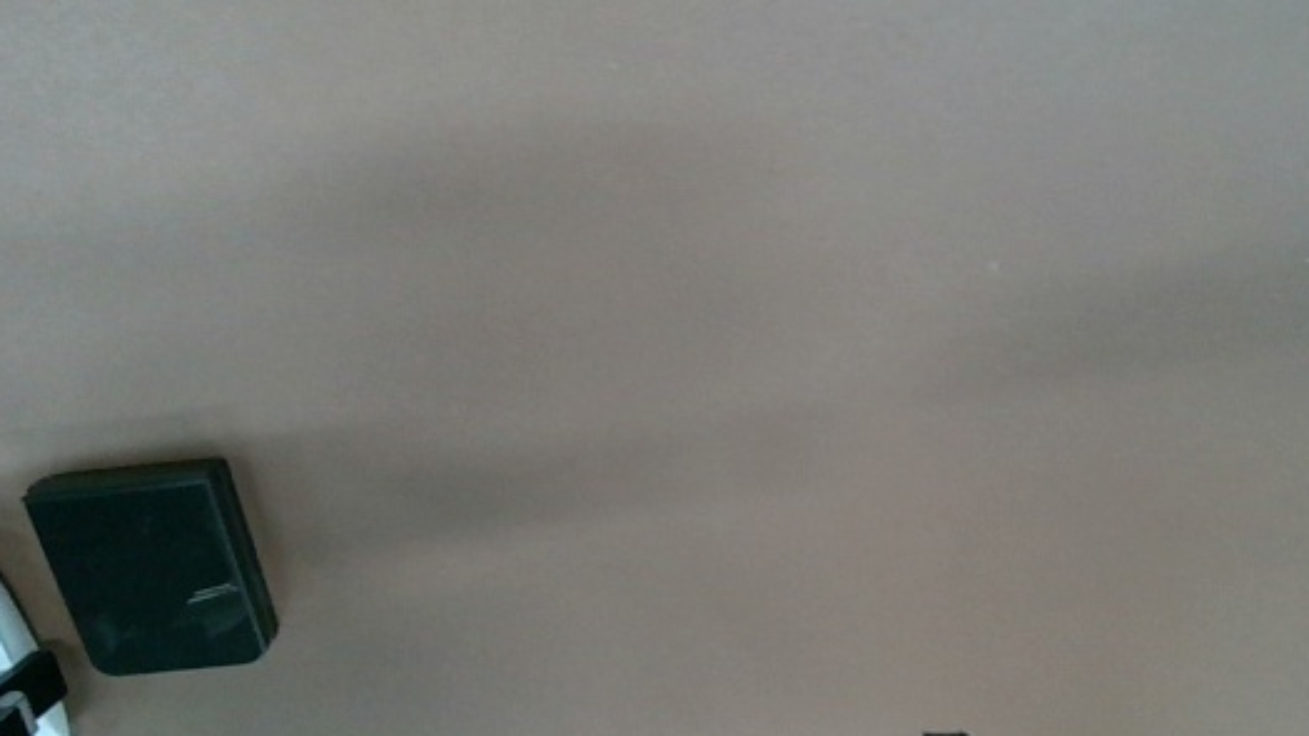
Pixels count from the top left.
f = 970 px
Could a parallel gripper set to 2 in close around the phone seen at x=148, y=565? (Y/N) N
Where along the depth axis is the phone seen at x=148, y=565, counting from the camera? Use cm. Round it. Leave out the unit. 36
